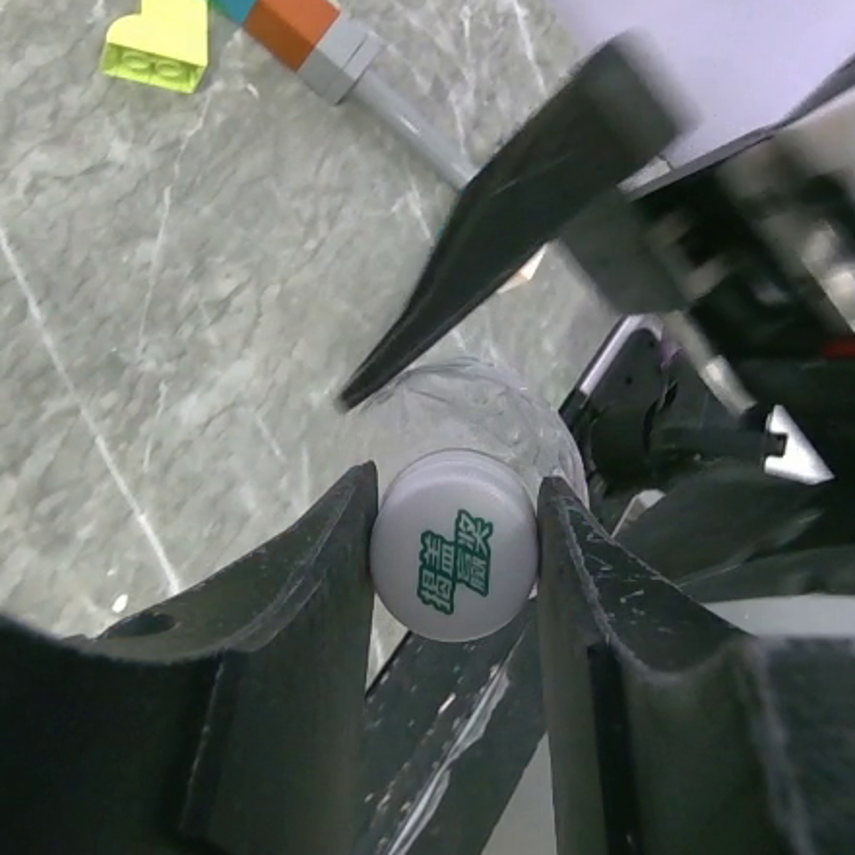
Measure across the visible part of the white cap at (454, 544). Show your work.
Actual span ≈ 3.3 cm
Endpoints: (454, 450), (454, 640)
Span in the image = 640 − 450 = 190 px
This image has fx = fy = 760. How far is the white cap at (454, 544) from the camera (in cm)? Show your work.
Depth = focal length × actual span / span in the image = 760 × 3.3 / 190 = 13.2 cm
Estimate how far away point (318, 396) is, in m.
0.43
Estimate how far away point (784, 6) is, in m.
0.55
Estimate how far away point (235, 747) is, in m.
0.07
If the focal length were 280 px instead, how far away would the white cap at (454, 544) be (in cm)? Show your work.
Depth = focal length × actual span / span in the image = 280 × 3.3 / 190 = 4.9 cm
